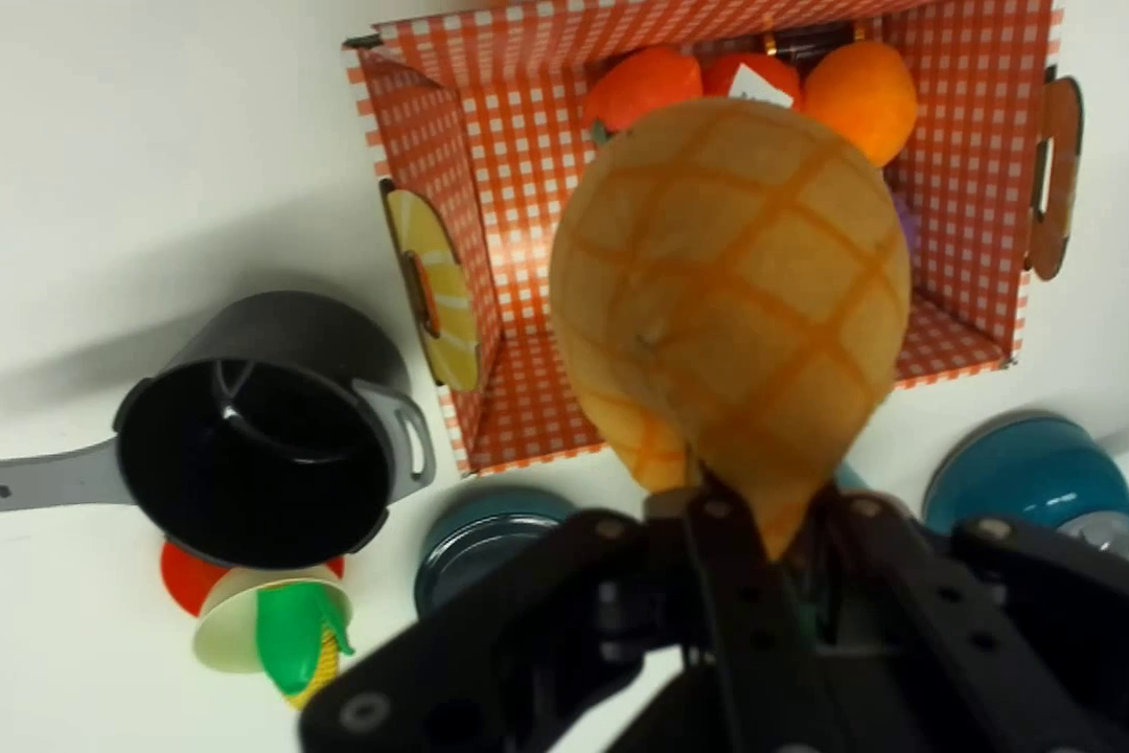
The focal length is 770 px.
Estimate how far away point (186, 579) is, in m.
0.425
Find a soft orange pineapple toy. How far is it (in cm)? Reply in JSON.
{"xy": [731, 272], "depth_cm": 13.4}
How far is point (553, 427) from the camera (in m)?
0.347
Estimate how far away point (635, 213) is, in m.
0.142
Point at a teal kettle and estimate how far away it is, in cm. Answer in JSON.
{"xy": [1029, 475], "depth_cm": 46.6}
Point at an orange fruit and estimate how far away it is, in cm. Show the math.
Pixel: (862, 101)
Endpoints: (823, 60), (912, 129)
Size in the image = √((912 − 823)² + (129 − 60)²) = 113 px
Real size ≈ 5.1 cm
Distance from the camera = focal length × real size ÷ size in the image = 770 × 5.1 ÷ 113 = 34.8 cm
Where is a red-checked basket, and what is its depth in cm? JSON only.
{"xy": [537, 135], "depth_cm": 36.8}
